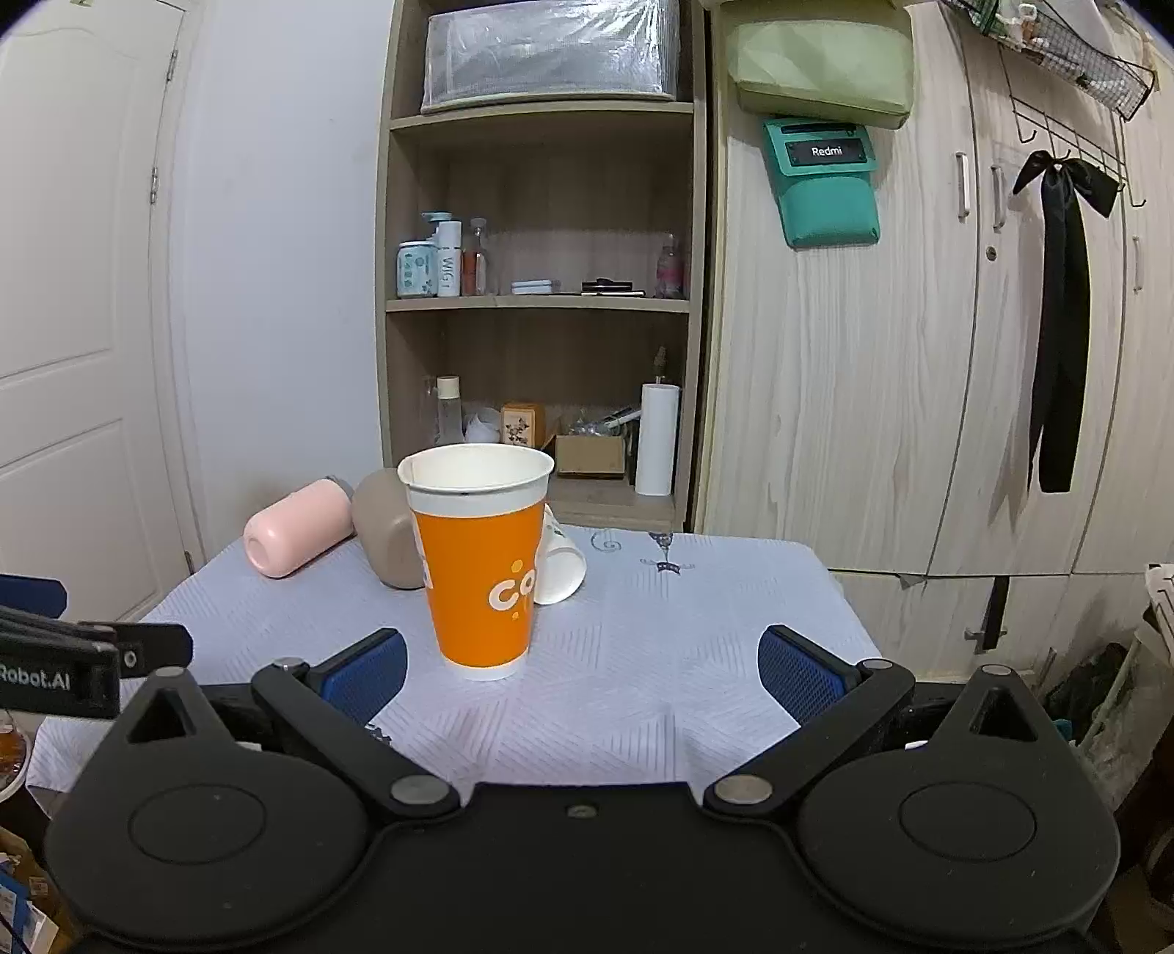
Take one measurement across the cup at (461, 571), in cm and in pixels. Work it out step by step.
Actual size ≈ 13.9 cm
Endpoints: (449, 662), (478, 444)
Apparent size = sqrt((478 - 449)^2 + (662 - 444)^2) = 220 px
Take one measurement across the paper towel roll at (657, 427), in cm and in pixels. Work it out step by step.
Actual size ≈ 18.0 cm
Endpoints: (653, 495), (661, 383)
Apparent size = sqrt((661 - 653)^2 + (495 - 383)^2) = 112 px
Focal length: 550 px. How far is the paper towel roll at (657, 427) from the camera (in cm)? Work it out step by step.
Distance = focal length * actual size / apparent size = 550 * 18.0 / 112 = 88.4 cm
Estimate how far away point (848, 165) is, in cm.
51.0
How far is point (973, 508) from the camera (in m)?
0.685
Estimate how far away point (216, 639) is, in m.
0.334
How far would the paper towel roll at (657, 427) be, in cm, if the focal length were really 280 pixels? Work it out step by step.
Distance = focal length * actual size / apparent size = 280 * 18.0 / 112 = 45.0 cm
